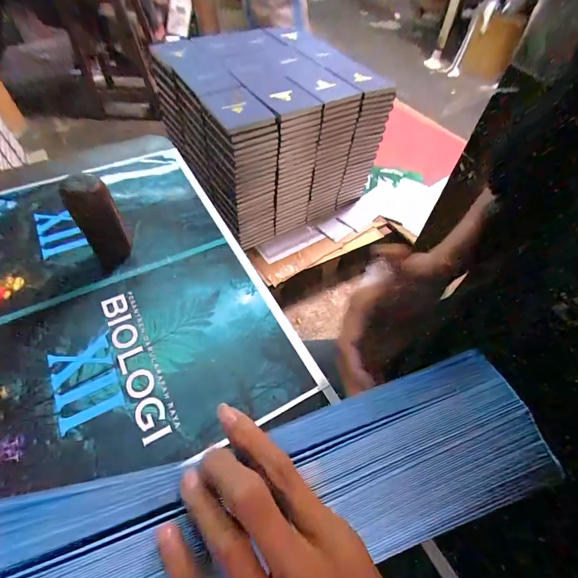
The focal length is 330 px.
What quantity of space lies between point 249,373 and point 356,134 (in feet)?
3.557

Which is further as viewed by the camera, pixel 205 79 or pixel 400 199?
pixel 400 199

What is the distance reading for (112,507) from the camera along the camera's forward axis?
167 millimetres

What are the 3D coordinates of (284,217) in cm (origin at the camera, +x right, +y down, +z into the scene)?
(-1.6, -27.7, 127.1)

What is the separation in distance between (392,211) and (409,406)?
1.470 m

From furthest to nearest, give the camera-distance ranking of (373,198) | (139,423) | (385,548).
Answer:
(373,198), (139,423), (385,548)

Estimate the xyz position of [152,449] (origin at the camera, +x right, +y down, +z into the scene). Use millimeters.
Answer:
(-116, 135, 278)

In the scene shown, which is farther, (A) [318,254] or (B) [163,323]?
(A) [318,254]

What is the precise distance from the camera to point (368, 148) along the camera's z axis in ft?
4.137

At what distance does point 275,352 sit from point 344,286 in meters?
1.044

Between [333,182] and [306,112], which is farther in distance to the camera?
[333,182]

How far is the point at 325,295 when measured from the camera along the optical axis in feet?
4.318

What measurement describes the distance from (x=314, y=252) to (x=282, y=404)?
100.6 cm

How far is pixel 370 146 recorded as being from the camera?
49.52 inches

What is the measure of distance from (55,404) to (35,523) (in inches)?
6.18

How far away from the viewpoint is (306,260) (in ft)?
4.121

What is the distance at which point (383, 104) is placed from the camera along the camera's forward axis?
1129mm

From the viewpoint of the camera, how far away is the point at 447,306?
767 mm

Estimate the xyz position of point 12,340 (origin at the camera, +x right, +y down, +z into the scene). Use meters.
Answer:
(-0.276, 0.052, 0.330)

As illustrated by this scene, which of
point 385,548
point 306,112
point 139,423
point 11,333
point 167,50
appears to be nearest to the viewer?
point 385,548

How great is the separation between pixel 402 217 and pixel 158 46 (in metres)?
1.166

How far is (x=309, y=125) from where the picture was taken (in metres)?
1.014

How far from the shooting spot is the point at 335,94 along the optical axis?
115.7 centimetres
